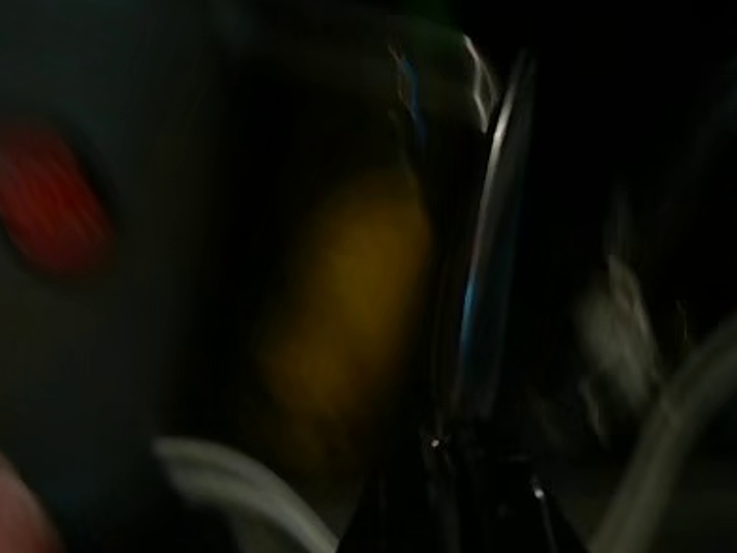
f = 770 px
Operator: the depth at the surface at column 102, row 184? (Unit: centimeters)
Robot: That's 26.9 centimeters.
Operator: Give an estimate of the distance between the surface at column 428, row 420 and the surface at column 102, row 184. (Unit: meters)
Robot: Estimated: 0.195 meters.
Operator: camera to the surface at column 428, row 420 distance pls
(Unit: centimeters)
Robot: The surface at column 428, row 420 sits about 11.1 centimeters away.
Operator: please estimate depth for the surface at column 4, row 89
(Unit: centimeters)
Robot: 24.2 centimeters, roughly.
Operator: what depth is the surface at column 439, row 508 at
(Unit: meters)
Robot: Depth: 0.089 meters.
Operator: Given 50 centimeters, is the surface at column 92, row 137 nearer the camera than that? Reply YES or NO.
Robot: YES
